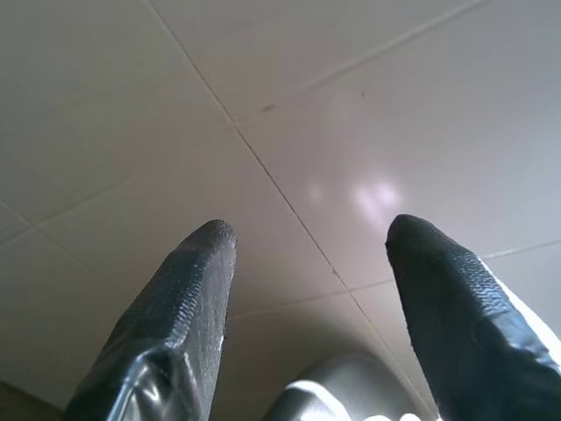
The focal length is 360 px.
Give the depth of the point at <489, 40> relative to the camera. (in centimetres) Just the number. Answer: 19.1
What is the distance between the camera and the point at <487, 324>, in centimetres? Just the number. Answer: 5.8
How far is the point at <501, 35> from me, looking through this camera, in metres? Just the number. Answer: 0.189
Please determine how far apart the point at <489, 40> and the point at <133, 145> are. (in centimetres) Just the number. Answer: 24.4
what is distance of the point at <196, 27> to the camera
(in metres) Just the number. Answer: 0.209
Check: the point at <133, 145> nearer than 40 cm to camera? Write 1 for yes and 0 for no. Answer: 1
